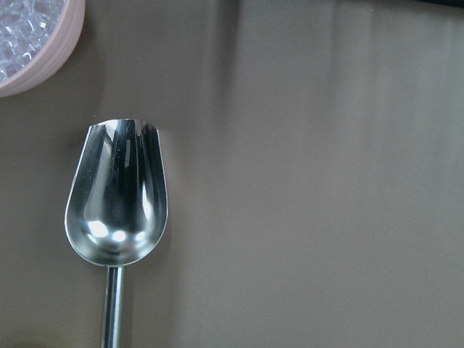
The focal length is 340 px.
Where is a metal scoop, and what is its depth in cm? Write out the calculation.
Location: (117, 196)
Edges: (64, 220), (156, 243)
Apparent span = sqrt((156 - 64)**2 + (243 - 220)**2) = 95 px
Actual span ~ 9.0 cm
Depth = focal length * actual span / apparent span = 340 * 9.0 / 95 = 32.2 cm
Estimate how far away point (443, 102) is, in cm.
36.3
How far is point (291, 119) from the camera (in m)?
0.36
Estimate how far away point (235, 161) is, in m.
0.36
